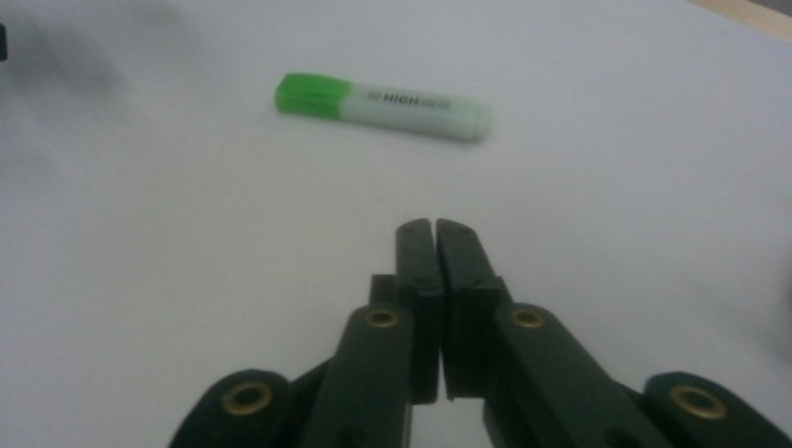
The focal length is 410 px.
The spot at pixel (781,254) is 0 centimetres above the table.
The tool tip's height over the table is 6 centimetres.
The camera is 16 centimetres above the table.
